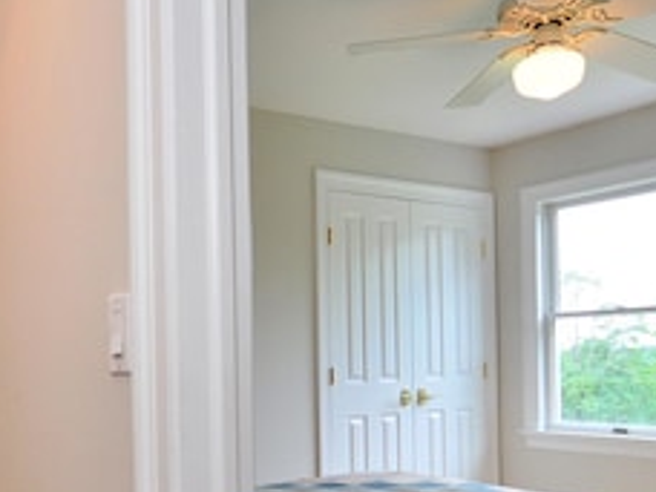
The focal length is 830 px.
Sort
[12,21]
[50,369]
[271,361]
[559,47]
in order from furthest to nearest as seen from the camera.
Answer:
[271,361], [559,47], [12,21], [50,369]

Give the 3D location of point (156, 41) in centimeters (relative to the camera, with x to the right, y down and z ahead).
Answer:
(-23, -26, 109)

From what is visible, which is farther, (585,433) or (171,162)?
(585,433)

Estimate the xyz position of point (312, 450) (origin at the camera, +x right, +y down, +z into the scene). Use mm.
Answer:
(-98, 1097, 4355)

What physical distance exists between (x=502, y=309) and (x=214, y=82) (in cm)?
444

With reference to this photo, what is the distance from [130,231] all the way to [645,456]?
4.10m

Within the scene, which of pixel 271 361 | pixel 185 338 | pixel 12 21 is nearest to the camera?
pixel 185 338

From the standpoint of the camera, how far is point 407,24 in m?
3.44

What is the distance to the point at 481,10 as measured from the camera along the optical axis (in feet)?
11.0

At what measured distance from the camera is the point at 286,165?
4.50 metres

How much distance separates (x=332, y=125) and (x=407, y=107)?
16.9 inches

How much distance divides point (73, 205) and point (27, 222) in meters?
0.23

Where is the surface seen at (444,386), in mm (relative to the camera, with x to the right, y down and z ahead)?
(664, 852, 4991)

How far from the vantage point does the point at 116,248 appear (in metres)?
1.16

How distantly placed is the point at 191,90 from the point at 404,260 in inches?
153

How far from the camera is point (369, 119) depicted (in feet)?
15.5

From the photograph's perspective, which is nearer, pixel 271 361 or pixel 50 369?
pixel 50 369

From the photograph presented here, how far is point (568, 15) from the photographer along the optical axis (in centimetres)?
290

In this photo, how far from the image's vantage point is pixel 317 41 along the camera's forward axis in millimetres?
3580

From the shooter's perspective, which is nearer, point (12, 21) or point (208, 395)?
point (208, 395)

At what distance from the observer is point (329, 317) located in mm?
4526

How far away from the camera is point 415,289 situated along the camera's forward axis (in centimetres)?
494

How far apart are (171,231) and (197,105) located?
0.17m
